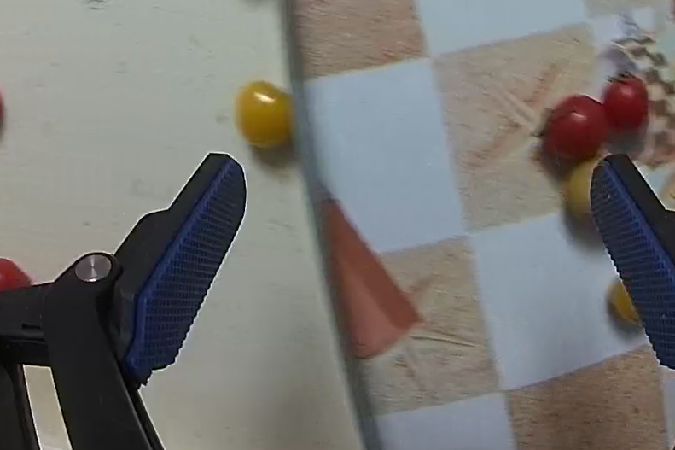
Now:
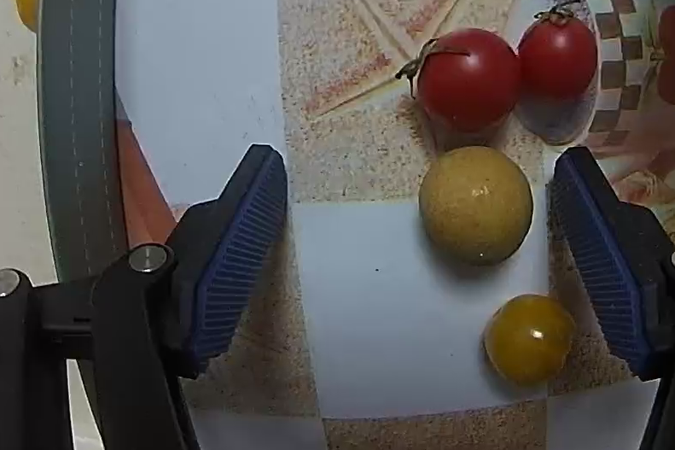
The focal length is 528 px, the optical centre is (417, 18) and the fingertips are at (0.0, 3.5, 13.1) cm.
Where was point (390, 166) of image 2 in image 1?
[531, 194]
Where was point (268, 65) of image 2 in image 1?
[438, 142]
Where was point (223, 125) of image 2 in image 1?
[411, 189]
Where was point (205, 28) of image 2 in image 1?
[387, 124]
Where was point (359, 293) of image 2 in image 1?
[523, 285]
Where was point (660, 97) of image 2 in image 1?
out of view
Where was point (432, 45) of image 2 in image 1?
[550, 111]
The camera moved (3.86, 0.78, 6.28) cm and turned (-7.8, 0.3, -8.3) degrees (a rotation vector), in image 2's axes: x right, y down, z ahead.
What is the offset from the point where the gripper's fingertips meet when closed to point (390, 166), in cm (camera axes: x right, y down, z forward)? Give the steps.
Match in image 1: (531, 194)
Lens distortion: small
Without the rotation = (531, 194) rotated by (7.8, -0.3, 8.3) degrees = (503, 131)
Shift in x = 503 - 390 = 113 px
Pixels from centre = 503 - 417 = 86 px
Depth = (focal length * move right - pixels from centre * move ahead) / shift = (528 * 3.86 - 86 * 6.28) / 113 = (2038.08 - 540.08) / 113 = 1498 / 113 = 13.3 cm
Right of the camera = (x - centre x) * depth / focal length = (390 - 417) * 13.3 / 528 = -0.7 cm
Down from the camera = (y - centre y) * depth / focal length = (166 - 18) * 13.3 / 528 = 3.7 cm
Offset = (right, down, depth) - fingertips = (-0.7, 3.7, 13.3) - (0.0, 3.5, 13.1) = (-0.7, 0.2, 0.2) cm
Between the fingers? yes
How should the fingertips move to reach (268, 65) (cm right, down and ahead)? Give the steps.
Match in image 1: (438, 142)
Lens distortion: small
Without the rotation = (438, 142) rotated by (7.8, -0.3, 8.3) degrees = (422, 70)
Shift in x = 422 - 268 = 154 px
Pixels from centre = 422 - 417 = 5 px
Depth = (focal length * move right - pixels from centre * move ahead) / shift = (528 * 3.86 - 5 * 6.28) / 154 = (2038.08 - 31.4) / 154 = 2006.68 / 154 = 13.0 cm
Right of the camera = (x - centre x) * depth / focal length = (268 - 417) * 13.0 / 528 = -3.7 cm
Down from the camera = (y - centre y) * depth / focal length = (65 - 18) * 13.0 / 528 = 1.2 cm
Offset = (right, down, depth) - fingertips = (-3.7, 1.2, 13.0) - (0.0, 3.5, 13.1) = (-3.7, -2.3, -0.1) cm
Between the fingers? no
